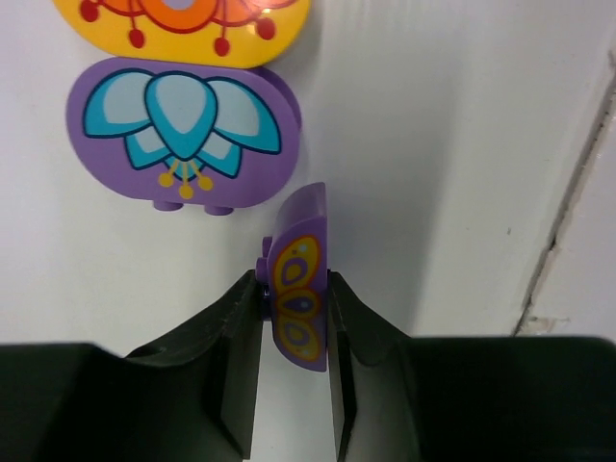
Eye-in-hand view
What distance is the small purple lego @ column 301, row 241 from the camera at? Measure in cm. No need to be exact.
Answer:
12 centimetres.
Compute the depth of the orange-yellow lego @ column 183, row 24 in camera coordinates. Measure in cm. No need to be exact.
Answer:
9 centimetres.
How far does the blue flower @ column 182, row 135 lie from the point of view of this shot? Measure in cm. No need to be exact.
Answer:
10 centimetres.
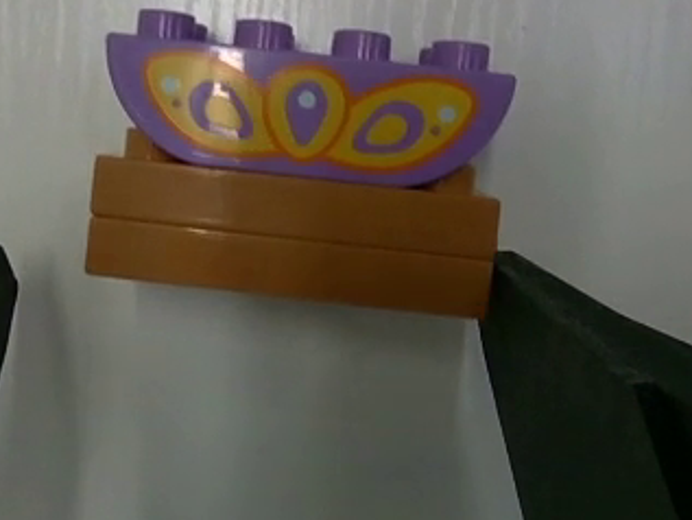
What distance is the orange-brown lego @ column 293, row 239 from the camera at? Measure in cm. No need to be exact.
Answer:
13 centimetres.
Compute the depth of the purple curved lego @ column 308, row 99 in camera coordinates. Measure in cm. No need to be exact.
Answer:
13 centimetres.
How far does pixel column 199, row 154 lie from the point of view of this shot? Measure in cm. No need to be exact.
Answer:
13 centimetres.
